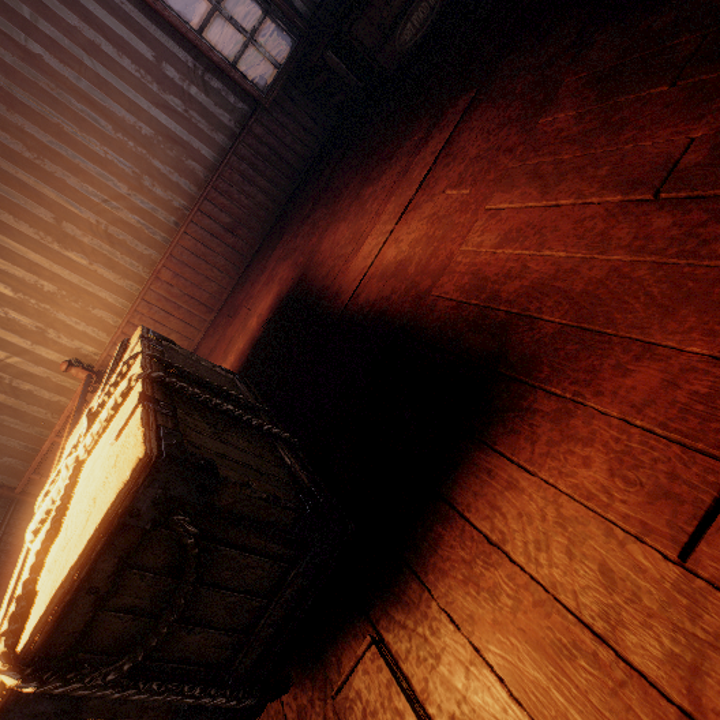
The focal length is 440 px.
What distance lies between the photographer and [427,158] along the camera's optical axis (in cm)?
289

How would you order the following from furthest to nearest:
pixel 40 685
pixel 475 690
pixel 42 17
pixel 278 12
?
pixel 278 12 > pixel 42 17 > pixel 40 685 > pixel 475 690

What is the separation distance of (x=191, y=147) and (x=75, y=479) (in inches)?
168

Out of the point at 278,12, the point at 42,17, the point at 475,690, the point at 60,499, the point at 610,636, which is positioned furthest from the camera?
the point at 278,12

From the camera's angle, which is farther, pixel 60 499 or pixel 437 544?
pixel 60 499

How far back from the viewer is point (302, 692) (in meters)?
1.57

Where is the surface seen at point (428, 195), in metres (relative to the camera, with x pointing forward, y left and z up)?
(2.68, -0.42, 1.00)

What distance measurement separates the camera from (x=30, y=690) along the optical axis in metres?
1.28

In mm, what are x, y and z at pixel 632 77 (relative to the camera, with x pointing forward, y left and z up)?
(1835, -1117, 1165)

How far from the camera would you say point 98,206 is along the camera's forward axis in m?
4.68

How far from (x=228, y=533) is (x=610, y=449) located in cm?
125

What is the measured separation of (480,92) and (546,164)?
1197mm

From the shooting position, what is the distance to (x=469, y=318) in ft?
6.12

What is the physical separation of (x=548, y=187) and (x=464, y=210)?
0.49 metres

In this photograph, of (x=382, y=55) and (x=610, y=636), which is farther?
(x=382, y=55)

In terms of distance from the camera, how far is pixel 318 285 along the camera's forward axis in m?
3.34

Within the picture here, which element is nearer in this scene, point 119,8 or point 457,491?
point 457,491

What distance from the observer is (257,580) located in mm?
1642

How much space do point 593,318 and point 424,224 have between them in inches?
53.4

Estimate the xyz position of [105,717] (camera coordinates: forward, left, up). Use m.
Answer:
(1.49, 0.89, -1.24)

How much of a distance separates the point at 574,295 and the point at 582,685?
112 cm

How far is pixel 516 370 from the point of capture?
1.55 meters

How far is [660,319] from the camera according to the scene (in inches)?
49.6
